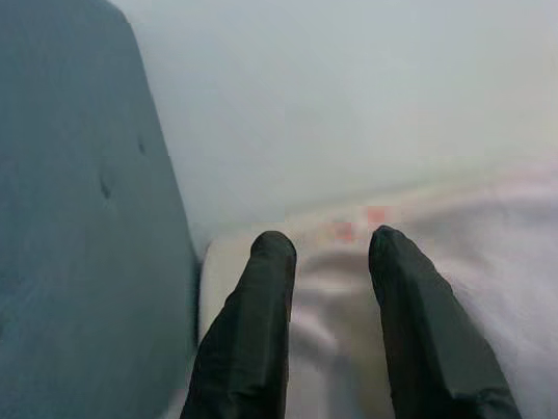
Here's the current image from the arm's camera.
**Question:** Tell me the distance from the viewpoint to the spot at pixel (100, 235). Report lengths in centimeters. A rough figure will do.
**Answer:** 40cm

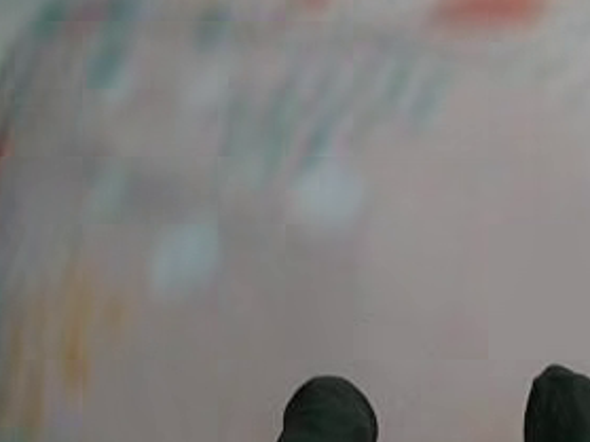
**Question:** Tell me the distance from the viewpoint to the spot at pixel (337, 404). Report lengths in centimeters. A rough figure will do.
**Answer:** 9cm

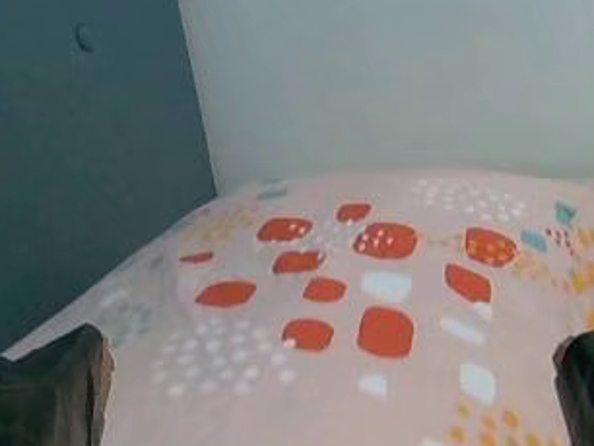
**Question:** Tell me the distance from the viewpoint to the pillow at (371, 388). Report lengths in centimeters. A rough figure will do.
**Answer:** 31cm

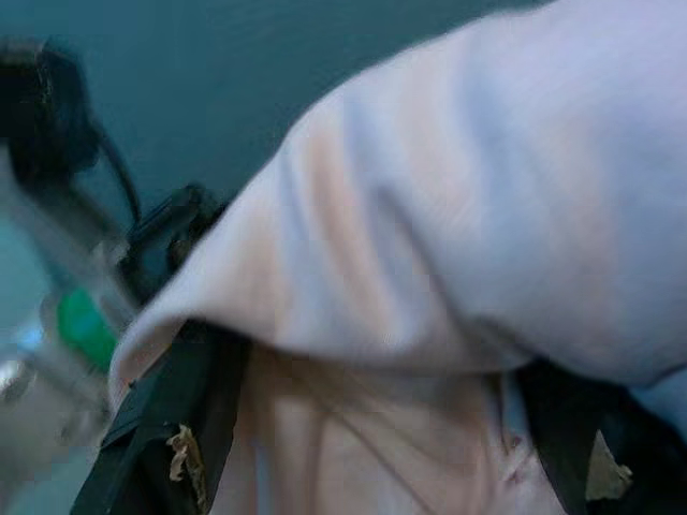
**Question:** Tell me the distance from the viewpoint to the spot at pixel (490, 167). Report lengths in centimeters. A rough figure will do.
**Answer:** 6cm

